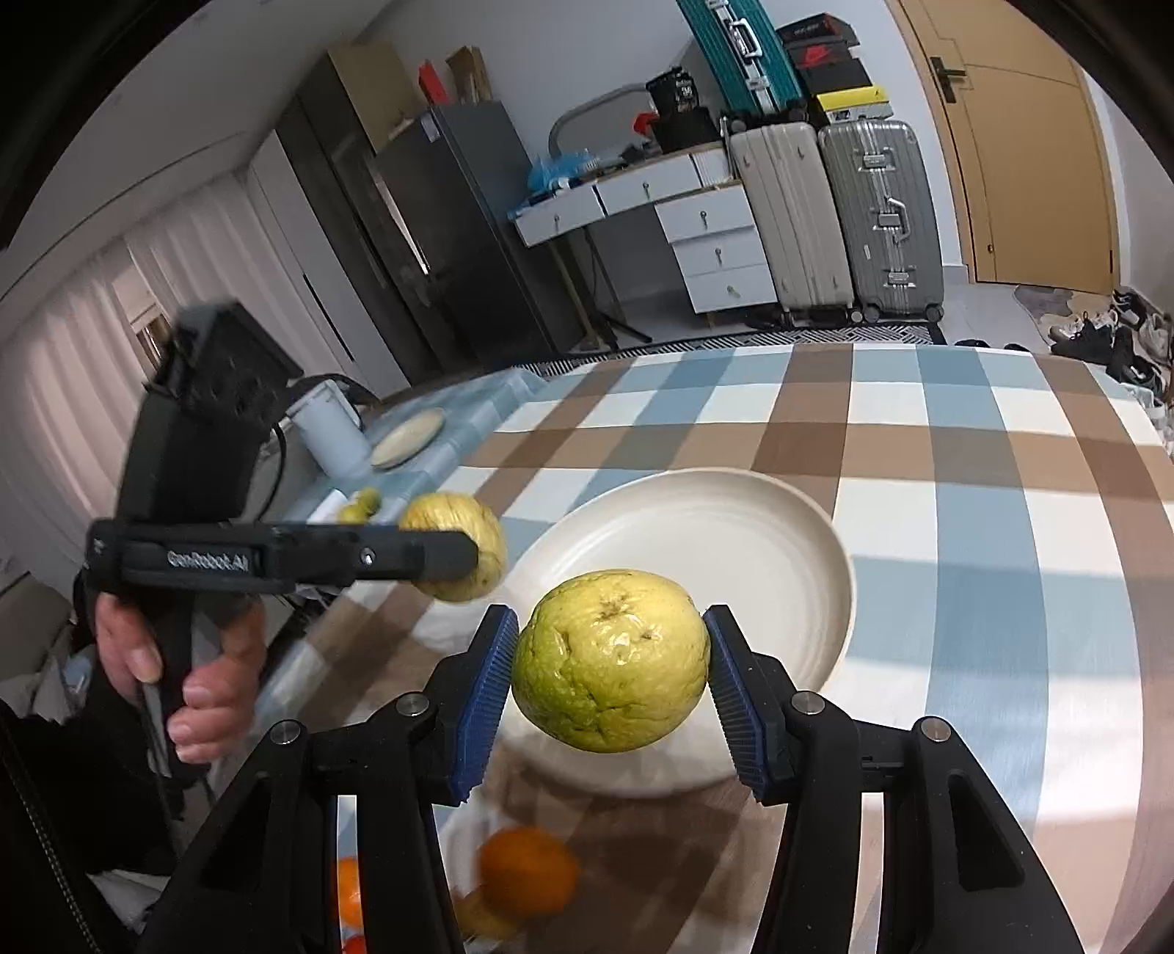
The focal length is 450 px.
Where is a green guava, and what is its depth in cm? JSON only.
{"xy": [613, 650], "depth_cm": 9.6}
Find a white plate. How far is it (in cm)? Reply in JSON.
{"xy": [413, 435], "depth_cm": 89.9}
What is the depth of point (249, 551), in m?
0.106
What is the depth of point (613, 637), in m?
0.097
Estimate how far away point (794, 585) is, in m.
0.216
